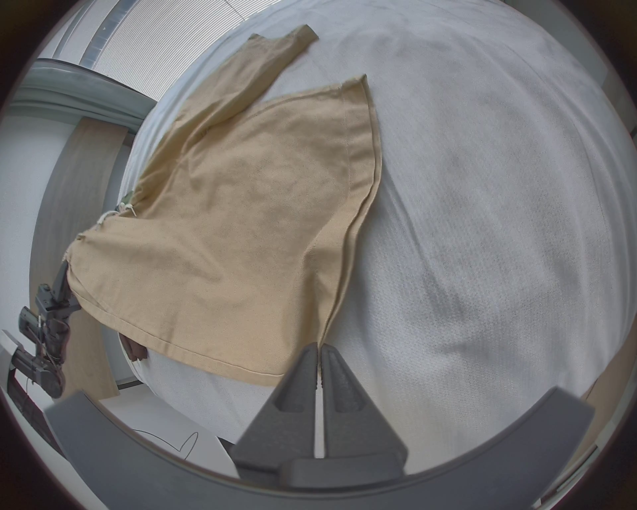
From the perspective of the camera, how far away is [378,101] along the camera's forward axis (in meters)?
0.101

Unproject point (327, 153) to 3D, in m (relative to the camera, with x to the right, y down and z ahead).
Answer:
(0.007, -0.076, 0.117)

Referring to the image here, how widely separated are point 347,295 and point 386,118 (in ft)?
0.426

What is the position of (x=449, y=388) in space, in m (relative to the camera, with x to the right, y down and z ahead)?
(0.086, 0.087, 0.077)

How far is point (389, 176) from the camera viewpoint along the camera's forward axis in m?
0.100

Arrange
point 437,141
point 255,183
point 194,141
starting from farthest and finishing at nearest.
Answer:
point 194,141
point 255,183
point 437,141

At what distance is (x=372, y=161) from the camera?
103 mm

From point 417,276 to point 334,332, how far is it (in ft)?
0.212

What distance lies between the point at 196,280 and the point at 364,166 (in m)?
0.187

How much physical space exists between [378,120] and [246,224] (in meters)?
0.136

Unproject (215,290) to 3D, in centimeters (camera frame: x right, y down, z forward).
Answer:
(-9.8, 3.3, 14.6)

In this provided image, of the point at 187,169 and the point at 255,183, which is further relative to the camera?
the point at 187,169

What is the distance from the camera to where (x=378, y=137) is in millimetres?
102

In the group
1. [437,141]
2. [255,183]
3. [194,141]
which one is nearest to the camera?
[437,141]

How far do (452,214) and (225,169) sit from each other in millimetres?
200

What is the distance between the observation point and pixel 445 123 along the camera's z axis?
0.081m

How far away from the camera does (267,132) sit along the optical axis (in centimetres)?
13.9

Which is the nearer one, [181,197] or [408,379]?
[408,379]

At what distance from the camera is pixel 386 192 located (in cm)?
10.1

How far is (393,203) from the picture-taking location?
0.326 feet

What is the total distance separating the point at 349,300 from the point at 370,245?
0.038 metres

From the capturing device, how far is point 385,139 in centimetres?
10.1
